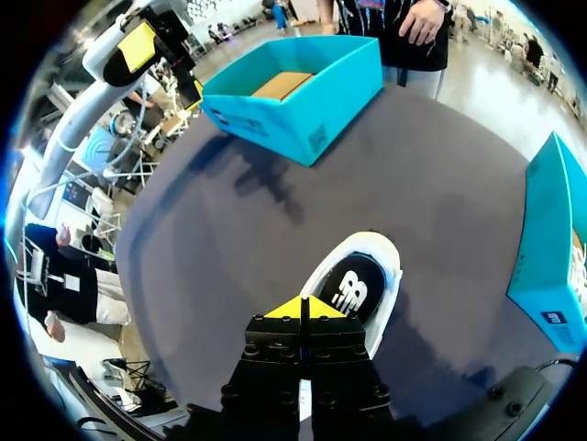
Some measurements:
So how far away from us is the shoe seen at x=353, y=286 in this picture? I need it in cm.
17.8 centimetres
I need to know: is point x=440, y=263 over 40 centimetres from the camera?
nope
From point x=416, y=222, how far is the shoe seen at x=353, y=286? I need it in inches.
5.9 inches
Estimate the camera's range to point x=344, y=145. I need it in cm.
32.8 centimetres
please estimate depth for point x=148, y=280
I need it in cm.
37.6 centimetres
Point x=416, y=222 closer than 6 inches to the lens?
nope
